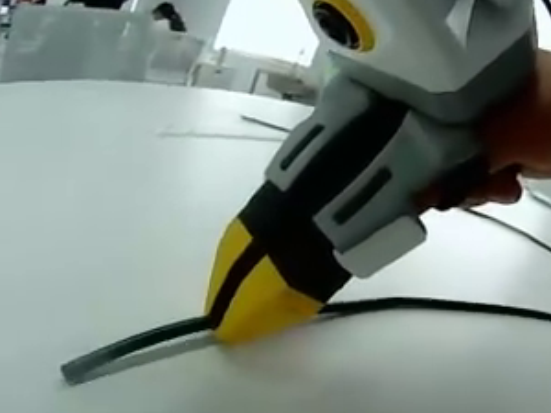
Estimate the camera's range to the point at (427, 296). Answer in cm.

approximately 26.4 cm

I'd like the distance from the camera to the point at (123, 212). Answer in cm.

approximately 27.5 cm

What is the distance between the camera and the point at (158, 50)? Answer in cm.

approximately 280.2 cm

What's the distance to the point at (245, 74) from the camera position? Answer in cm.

approximately 397.7 cm

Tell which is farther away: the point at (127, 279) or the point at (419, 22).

the point at (127, 279)

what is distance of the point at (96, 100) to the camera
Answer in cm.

approximately 67.9 cm

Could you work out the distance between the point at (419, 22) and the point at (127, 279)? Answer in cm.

approximately 18.1 cm

